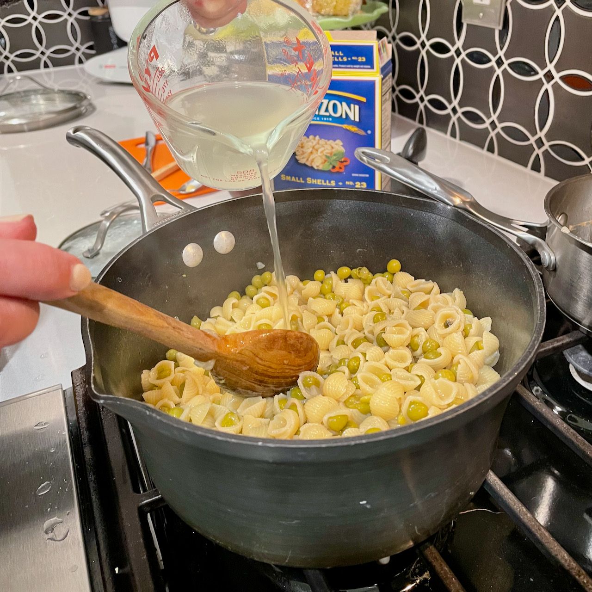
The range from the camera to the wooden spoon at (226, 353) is 504 millimetres.
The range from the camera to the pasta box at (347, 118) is 703 millimetres.
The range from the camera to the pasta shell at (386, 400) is 526 millimetres.
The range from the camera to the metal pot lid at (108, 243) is 746 millimetres.
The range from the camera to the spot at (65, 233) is 754 millimetres.
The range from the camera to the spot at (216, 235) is 608 millimetres.
